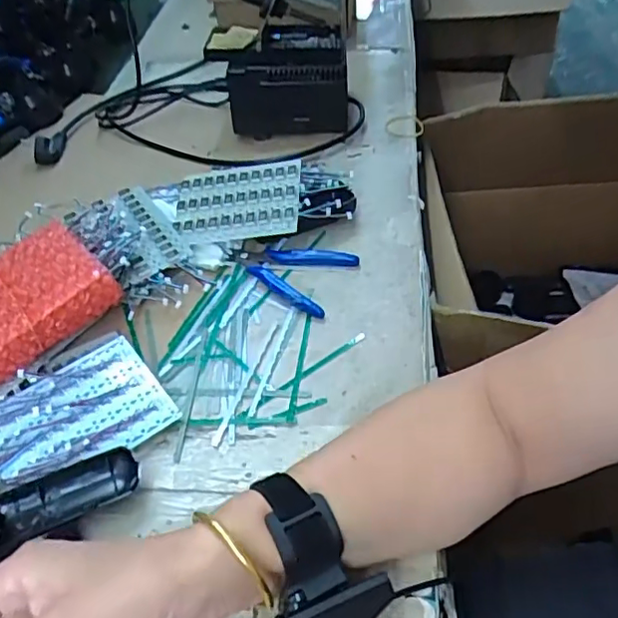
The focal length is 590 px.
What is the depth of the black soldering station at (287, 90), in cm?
70.4
